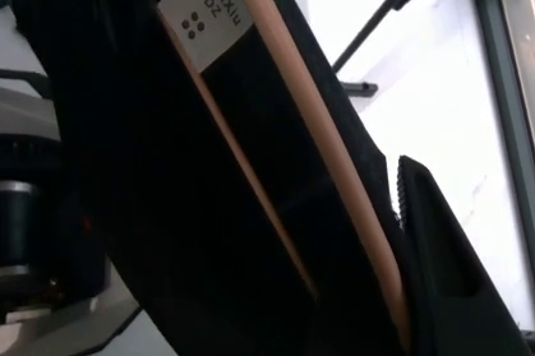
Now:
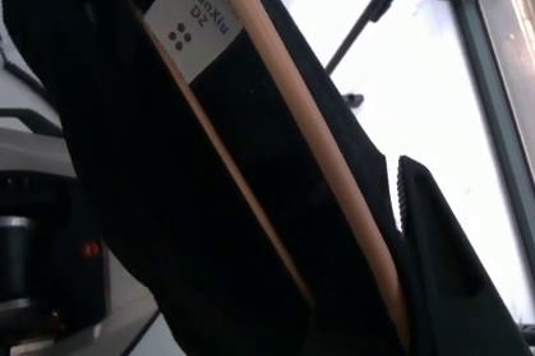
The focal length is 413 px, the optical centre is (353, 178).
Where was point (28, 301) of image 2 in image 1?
[27, 268]
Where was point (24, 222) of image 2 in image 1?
[28, 188]
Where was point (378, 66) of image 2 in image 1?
[393, 57]
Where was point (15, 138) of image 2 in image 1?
[23, 102]
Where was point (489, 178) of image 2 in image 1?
[497, 178]
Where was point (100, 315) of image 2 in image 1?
[98, 288]
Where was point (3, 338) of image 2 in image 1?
[0, 304]
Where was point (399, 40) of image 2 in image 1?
[416, 32]
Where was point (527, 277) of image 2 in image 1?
[527, 281]
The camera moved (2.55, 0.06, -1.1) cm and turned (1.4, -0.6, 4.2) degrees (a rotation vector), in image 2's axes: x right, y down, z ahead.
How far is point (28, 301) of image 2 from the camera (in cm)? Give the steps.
In image 1: (27, 268)
Lens distortion: too large to triangulate
Estimated depth ≈ 62.4 cm
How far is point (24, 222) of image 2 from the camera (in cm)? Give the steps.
In image 1: (28, 188)
Lens distortion: too large to triangulate
Estimated depth ≈ 65.2 cm
